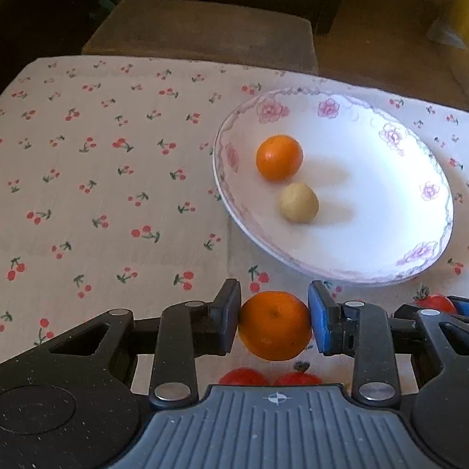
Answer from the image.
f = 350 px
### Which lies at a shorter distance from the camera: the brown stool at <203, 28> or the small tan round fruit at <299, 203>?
The small tan round fruit, by the look of it.

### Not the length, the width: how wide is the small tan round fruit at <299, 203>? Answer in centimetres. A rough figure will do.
Close to 3 cm.

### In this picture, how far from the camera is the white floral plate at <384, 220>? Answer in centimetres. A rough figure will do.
26 cm from the camera.

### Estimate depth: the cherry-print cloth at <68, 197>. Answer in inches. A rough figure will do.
Maybe 8 in.

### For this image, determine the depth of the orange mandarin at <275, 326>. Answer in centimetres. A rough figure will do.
About 13 cm.

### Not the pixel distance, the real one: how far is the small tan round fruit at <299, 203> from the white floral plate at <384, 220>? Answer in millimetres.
My estimate is 76 mm.

